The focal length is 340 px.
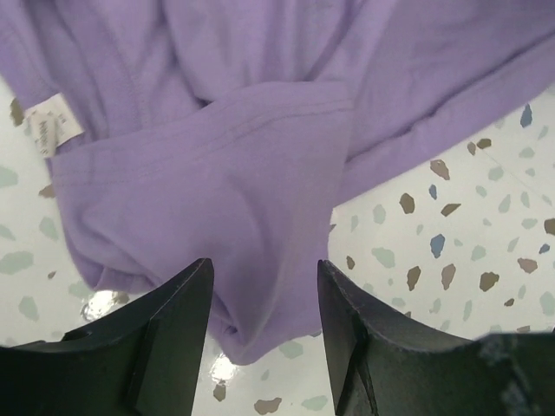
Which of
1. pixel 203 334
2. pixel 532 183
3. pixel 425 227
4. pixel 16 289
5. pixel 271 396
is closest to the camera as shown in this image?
pixel 203 334

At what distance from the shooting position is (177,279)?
0.115 m

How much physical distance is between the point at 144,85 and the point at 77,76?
4.0cm

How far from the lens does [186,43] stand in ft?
0.726

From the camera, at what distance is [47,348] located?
0.180 ft

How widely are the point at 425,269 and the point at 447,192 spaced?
2.46 inches

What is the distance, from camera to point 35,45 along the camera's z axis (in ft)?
0.669

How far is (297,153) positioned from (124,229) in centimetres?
11.7

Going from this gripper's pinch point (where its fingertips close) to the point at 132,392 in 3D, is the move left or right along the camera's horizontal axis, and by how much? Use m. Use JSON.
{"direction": "left", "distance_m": 0.022}

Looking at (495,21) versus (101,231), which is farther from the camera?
(495,21)

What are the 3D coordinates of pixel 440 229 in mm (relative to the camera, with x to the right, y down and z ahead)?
(123, 14, 264)

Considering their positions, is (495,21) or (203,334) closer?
(203,334)

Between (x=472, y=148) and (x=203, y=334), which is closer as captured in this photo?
(x=203, y=334)

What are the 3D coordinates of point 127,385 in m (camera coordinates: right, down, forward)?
(-0.030, 0.033, 0.064)

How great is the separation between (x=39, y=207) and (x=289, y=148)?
15.8 centimetres

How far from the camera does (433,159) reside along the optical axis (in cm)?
26.1

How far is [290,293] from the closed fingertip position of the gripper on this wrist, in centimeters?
7.9

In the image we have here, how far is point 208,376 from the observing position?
22.9 cm

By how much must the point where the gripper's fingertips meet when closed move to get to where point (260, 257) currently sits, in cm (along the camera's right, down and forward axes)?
(-0.6, 0.4, 5.9)

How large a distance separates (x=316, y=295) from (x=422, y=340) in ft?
0.536

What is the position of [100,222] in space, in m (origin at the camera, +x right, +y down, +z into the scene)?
(-0.113, 0.007, 0.207)

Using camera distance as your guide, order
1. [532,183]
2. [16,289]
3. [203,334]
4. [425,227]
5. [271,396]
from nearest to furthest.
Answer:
1. [203,334]
2. [16,289]
3. [271,396]
4. [425,227]
5. [532,183]

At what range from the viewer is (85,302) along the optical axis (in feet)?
0.696

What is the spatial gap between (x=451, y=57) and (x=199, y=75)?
0.638 feet

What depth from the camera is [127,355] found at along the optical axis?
64mm

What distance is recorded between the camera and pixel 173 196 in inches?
8.63

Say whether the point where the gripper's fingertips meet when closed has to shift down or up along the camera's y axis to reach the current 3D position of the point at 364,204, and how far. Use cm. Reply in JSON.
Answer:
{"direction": "up", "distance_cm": 2.9}
